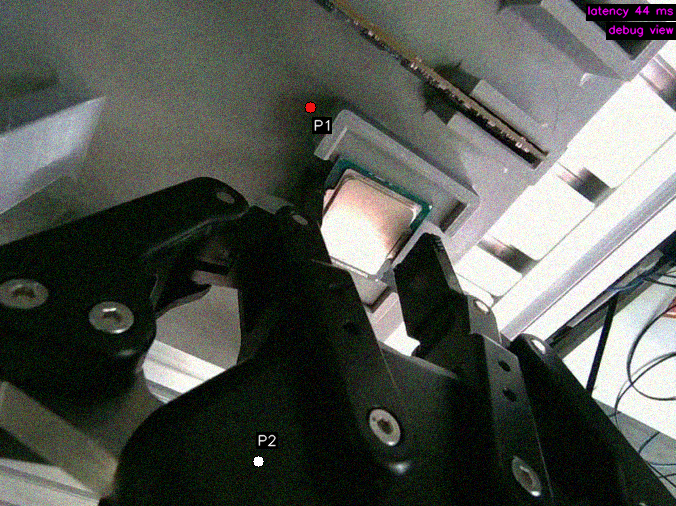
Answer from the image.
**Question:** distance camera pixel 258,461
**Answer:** About 58 mm

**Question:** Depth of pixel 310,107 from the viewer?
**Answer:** About 139 mm

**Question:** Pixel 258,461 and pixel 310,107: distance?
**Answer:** About 112 mm

